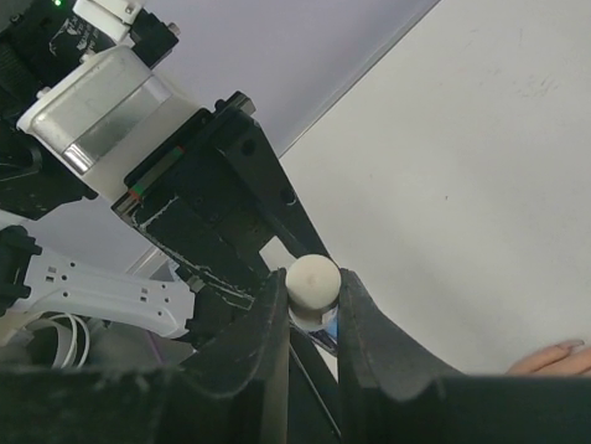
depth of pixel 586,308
I'd estimate 502mm.

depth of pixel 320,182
I'd estimate 794mm.

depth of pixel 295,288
I'd estimate 127mm.

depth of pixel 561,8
I'd estimate 664mm.

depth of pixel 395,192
I'd estimate 702mm.

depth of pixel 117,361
I'd estimate 890mm.

